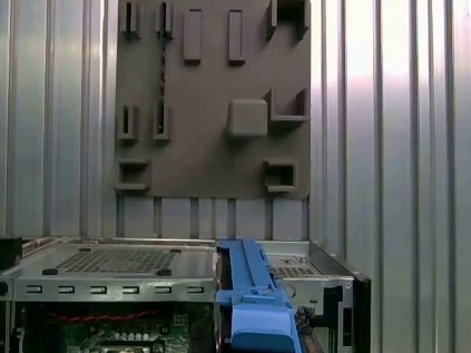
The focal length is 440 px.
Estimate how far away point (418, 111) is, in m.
0.478
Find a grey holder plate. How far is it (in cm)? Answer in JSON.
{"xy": [214, 72], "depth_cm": 46.4}
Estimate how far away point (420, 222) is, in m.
0.474
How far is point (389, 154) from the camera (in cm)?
47.6
